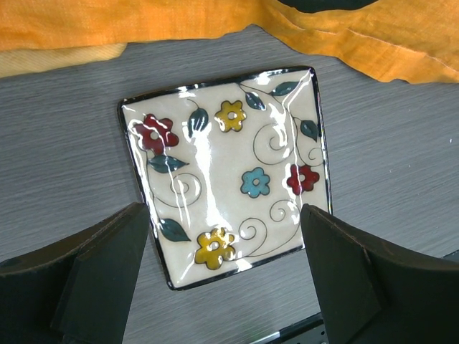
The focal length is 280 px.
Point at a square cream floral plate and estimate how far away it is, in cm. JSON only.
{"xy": [228, 152], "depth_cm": 30.2}
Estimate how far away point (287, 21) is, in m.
0.258
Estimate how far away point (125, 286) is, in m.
0.113
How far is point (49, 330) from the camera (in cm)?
6.8
